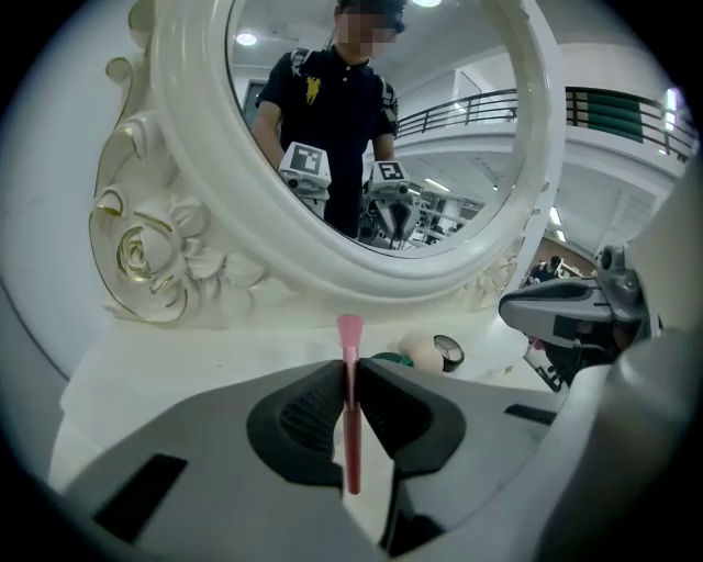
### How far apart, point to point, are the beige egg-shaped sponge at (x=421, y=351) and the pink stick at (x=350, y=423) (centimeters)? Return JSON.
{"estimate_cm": 10.2}

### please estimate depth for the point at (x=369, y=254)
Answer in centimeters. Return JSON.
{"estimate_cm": 16.1}

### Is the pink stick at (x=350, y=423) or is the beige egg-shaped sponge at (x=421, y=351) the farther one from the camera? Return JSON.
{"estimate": "beige egg-shaped sponge"}

